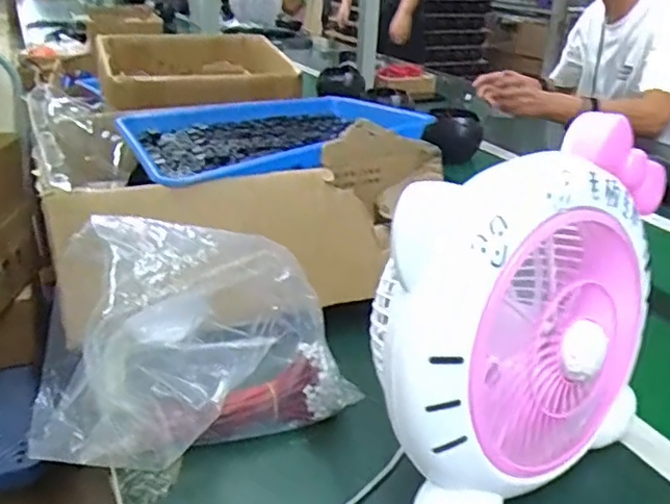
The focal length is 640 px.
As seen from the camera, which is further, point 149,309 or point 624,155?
point 149,309

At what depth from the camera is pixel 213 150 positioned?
2.291ft

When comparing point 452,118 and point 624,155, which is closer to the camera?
point 624,155

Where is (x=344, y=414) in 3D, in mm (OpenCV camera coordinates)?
(9, 145, 567)

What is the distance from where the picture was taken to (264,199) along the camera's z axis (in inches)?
24.21

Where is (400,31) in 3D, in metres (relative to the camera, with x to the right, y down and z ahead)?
(0.274, -0.926, 2.672)

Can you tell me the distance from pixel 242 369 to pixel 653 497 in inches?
12.69

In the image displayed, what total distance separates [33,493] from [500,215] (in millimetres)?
1083

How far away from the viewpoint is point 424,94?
1.602 meters

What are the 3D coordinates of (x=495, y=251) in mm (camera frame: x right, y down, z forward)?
(95, 0, 375)

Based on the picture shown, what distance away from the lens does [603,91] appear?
151.2cm

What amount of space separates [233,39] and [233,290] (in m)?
0.685

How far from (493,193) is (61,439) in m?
0.346

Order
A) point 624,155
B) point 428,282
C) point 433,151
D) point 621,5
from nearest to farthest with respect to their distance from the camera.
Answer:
1. point 428,282
2. point 624,155
3. point 433,151
4. point 621,5

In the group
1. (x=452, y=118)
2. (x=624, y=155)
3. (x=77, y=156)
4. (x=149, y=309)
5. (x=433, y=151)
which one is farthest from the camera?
(x=452, y=118)

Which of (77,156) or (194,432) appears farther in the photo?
(77,156)

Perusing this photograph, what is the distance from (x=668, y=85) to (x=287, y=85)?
0.813 m

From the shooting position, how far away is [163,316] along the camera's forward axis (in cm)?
49.9

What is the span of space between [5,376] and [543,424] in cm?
103.1

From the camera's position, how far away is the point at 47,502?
1.140m

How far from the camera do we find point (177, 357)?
0.464 metres

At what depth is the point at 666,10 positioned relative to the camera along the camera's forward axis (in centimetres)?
137.3

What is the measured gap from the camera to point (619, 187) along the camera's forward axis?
17.47 inches
